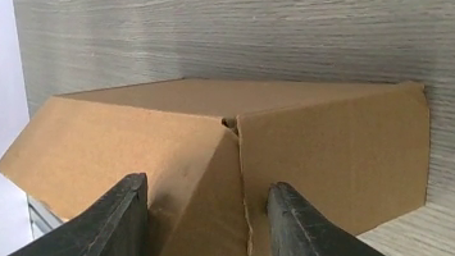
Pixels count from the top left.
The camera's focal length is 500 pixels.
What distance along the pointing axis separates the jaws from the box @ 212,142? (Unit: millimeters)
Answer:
7 millimeters
